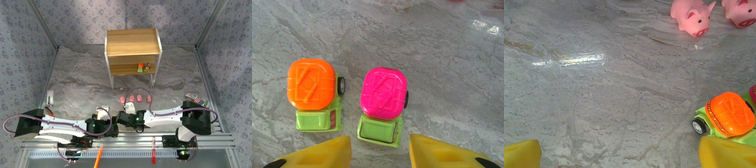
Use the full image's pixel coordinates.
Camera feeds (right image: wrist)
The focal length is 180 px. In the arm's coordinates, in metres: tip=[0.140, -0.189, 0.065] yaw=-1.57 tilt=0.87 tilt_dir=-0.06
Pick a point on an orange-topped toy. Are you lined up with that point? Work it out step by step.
Orange-topped toy: at (729, 113)
Going straight down, the gripper lands at: (614, 152)
Gap right in the image ≈ 0.077 m
Gap up in the image ≈ 0.023 m
Image right, in the arm's axes = (cos(yaw), sin(yaw)) = (cos(-1.57), sin(-1.57)) = (0.001, -1.000)
Image up, in the arm's axes = (-sin(yaw), cos(yaw)) = (1.000, 0.001)
Move = gap right × image right + gap up × image up = 0.077 × (0.001, -1.000) + 0.023 × (1.000, 0.001) = (0.023, -0.077) m
New position = tip + move = (0.140, -0.189) + (0.023, -0.077) = (0.163, -0.266) m
Distance to move = √(0.023² + (-0.077)²) = 0.080 m
Lined up (within 0.02 m)? 0.080 ≥ 0.02, so no
